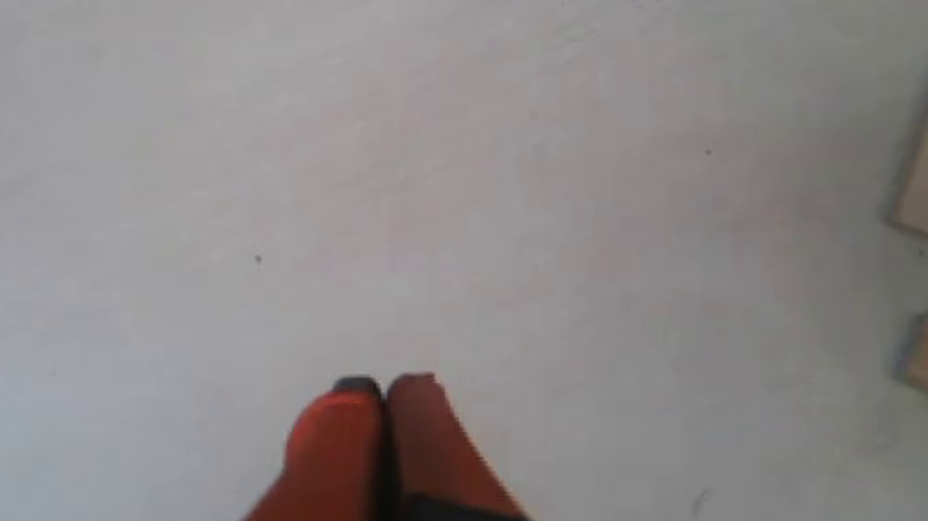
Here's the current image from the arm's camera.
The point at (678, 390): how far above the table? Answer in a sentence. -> Its height is 0.0 centimetres.
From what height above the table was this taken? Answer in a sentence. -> It's 24.6 centimetres up.
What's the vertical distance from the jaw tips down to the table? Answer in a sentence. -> I'd estimate 12.4 centimetres.
